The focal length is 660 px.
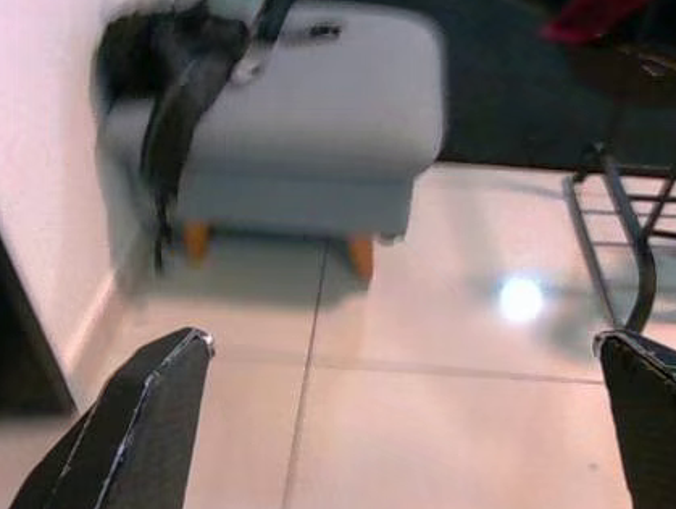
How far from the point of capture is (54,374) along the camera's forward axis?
3.152 ft

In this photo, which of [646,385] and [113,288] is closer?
[646,385]

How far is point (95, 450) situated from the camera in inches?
3.00

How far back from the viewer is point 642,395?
93mm

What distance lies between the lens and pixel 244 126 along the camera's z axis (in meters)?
1.014

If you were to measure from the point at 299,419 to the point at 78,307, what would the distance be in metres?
0.385

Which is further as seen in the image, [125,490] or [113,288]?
[113,288]

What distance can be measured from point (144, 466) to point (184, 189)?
104.6 centimetres

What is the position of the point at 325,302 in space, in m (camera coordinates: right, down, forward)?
(-0.024, 0.089, 1.212)

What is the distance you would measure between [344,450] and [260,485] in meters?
0.131

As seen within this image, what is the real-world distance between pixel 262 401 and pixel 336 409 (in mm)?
118

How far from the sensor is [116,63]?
3.409 ft

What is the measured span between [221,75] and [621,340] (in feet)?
3.384

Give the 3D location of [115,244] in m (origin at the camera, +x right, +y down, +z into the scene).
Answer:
(-0.389, -0.017, 1.166)

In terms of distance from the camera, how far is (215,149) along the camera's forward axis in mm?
1024

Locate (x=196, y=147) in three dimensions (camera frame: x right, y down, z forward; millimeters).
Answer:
(-220, -165, 1031)

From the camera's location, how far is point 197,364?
0.108 meters

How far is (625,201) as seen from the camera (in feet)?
4.050

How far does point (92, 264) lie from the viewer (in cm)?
107.9

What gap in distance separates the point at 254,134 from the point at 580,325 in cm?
65.6
